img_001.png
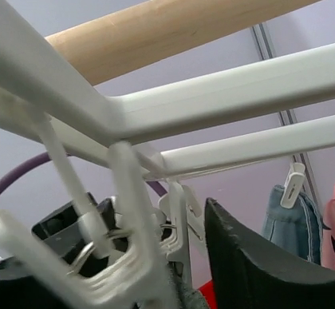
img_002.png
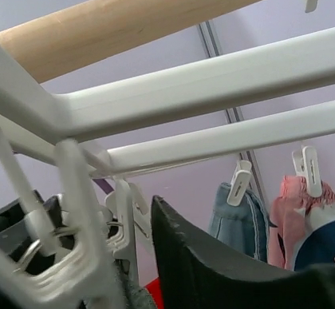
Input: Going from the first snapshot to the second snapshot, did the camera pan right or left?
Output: right
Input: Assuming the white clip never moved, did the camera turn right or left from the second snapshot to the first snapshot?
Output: left
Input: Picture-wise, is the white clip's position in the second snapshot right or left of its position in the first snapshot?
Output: left
